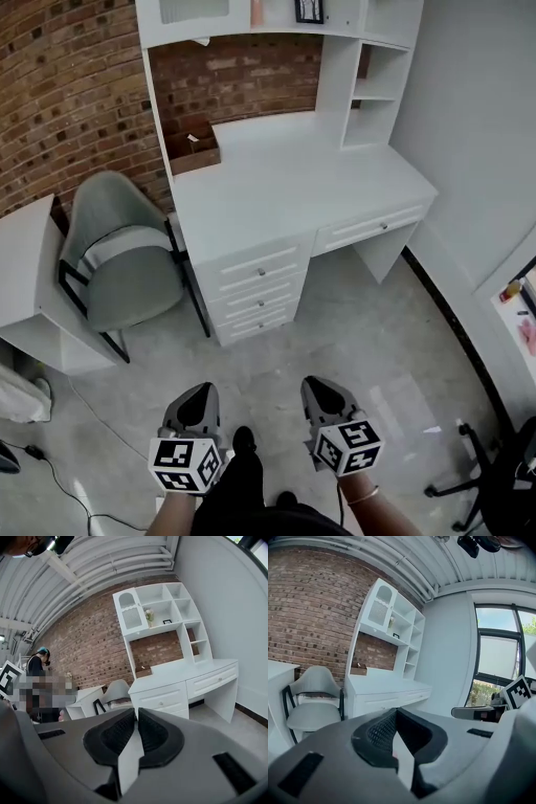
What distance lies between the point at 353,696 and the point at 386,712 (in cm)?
44.4

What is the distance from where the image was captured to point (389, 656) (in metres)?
1.280

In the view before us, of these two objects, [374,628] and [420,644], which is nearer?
[374,628]

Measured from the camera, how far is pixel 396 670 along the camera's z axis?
1244 mm

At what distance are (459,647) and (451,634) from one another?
28.3 cm

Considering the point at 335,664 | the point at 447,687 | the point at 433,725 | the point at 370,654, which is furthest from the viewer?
the point at 447,687

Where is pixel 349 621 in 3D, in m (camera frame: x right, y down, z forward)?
(-0.649, -0.622, 0.772)

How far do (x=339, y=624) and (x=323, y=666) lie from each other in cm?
53.8

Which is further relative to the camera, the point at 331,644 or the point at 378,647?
the point at 378,647

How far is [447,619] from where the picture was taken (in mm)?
1283

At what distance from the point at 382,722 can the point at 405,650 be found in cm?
113.5

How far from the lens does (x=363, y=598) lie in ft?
2.617

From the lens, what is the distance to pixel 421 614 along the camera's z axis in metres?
1.213

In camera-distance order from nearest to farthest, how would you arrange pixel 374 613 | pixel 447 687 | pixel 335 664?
pixel 374 613 < pixel 335 664 < pixel 447 687

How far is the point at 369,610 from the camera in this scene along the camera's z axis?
0.637 metres

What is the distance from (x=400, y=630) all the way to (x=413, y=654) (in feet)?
1.505

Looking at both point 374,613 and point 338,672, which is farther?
point 338,672

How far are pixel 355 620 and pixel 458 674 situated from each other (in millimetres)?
1695

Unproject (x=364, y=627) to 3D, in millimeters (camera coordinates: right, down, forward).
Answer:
(-390, -456, 721)

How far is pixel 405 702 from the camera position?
731mm

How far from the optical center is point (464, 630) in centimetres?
110.2

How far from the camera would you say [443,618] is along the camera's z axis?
1.334 m

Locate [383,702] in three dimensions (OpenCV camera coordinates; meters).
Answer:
(-0.132, 0.245, 0.553)
